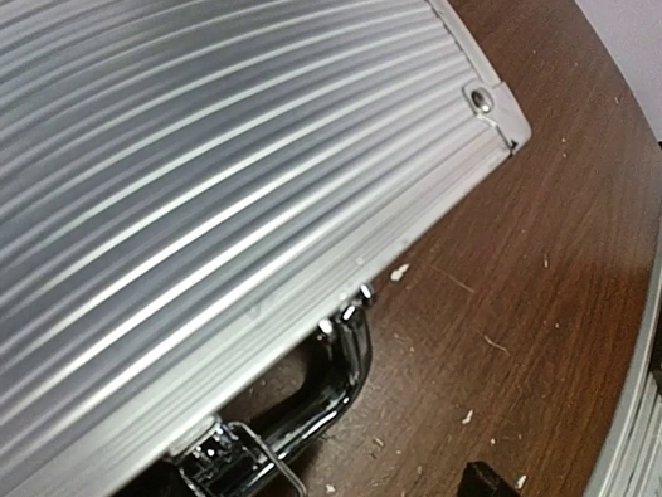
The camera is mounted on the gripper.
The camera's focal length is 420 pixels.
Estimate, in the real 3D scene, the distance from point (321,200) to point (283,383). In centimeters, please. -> Straight line: 7.3 cm.
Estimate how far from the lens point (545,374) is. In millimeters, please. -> It's 178 mm away.
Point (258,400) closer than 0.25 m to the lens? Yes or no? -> Yes.
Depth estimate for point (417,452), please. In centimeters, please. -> The depth is 13.6 cm.
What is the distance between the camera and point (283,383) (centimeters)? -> Point (283,383) sits about 11.8 cm away.
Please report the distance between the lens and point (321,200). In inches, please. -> 2.5 in from the camera.
